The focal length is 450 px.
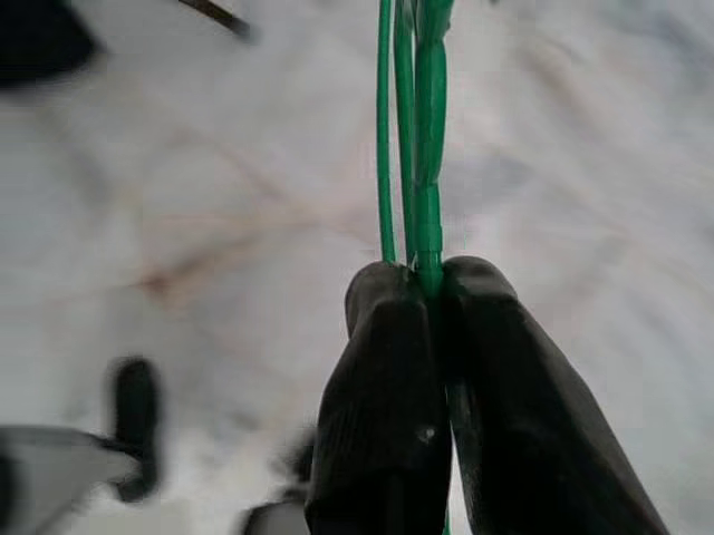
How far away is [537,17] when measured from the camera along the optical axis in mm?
779

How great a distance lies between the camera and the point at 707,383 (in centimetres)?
75.5

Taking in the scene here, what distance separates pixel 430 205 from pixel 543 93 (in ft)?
2.641

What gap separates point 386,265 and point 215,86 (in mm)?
797

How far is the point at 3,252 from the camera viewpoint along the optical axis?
2.496 ft

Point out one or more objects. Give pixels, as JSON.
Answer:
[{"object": "green hanger", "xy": [407, 134]}]

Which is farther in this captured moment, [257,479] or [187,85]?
[187,85]

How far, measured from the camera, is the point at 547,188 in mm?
761

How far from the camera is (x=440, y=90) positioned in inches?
3.01

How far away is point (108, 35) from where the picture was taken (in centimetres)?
79.7

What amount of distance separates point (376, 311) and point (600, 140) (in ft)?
2.768

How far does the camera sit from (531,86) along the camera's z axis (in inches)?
30.33

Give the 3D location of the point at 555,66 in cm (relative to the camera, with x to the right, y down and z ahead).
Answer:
(34.2, -33.9, 77.5)

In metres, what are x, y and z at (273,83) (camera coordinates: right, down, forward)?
(-0.142, -0.308, 0.771)

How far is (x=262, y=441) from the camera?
2.153 ft

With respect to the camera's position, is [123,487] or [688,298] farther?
[688,298]

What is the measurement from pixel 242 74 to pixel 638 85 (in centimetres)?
68.7
